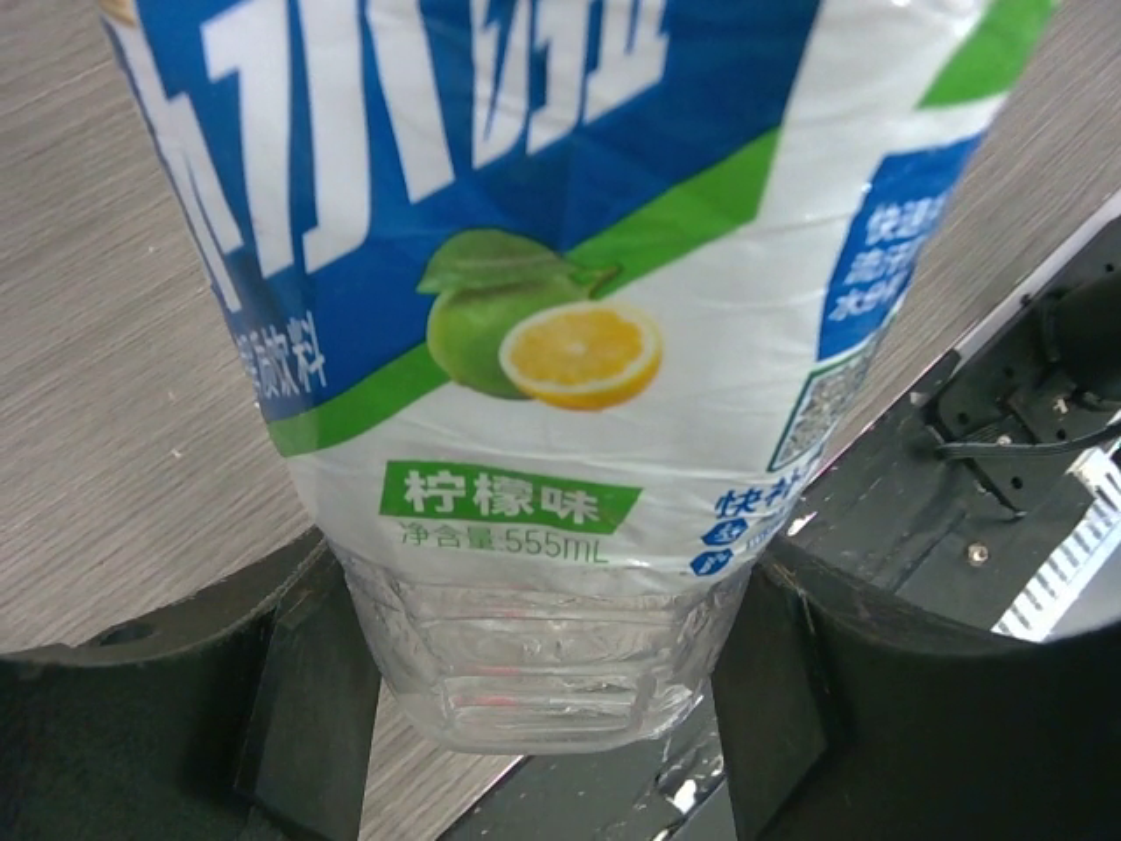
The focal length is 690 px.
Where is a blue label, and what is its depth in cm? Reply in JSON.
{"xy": [908, 191], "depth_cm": 5.3}
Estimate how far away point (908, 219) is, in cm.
5.5
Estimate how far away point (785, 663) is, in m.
0.09
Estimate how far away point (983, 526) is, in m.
0.33
